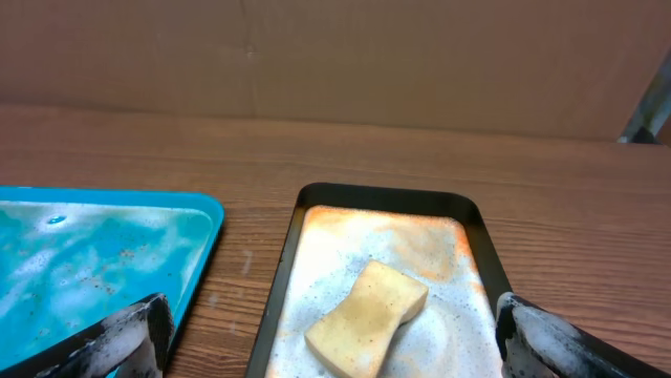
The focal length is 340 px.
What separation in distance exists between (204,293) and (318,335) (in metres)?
0.121

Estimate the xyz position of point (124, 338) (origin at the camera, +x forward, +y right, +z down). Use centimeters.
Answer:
(7.5, -4.6, 3.4)

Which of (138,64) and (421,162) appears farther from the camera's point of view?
(138,64)

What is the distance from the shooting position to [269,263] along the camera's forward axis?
334 millimetres

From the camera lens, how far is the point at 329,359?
0.730ft

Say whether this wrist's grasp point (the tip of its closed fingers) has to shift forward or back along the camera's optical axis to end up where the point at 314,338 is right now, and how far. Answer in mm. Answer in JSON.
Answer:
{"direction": "forward", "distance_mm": 140}

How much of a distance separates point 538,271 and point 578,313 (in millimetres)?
49

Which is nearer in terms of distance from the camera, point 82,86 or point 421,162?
point 421,162

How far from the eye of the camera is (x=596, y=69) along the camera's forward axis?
1.749ft

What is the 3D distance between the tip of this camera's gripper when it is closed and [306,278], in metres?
0.217

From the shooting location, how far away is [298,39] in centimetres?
53.8

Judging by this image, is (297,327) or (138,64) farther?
(138,64)

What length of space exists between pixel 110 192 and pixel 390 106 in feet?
1.431

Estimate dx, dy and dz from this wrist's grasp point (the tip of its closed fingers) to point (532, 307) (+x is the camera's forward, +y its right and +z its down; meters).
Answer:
(-0.012, 0.049, -0.006)

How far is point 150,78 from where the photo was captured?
0.597m

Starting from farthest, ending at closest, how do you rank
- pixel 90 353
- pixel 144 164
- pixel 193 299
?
pixel 144 164 > pixel 193 299 > pixel 90 353

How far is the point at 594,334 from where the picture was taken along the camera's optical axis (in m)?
0.279

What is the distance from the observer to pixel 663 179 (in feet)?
1.638

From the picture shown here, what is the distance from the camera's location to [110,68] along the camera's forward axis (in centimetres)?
59.5

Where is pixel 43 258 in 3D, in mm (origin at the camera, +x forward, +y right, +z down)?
(318, -273, 67)

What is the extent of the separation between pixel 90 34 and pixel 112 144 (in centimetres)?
20.3

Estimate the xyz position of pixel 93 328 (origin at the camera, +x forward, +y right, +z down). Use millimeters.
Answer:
(71, -50, 29)

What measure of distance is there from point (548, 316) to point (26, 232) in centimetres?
45.3

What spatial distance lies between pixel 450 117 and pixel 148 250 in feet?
1.656

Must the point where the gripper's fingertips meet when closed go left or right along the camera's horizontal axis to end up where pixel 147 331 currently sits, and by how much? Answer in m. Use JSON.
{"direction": "left", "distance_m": 0.046}

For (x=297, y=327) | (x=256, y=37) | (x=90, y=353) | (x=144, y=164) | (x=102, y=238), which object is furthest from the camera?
(x=256, y=37)

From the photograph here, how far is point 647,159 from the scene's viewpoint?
551mm
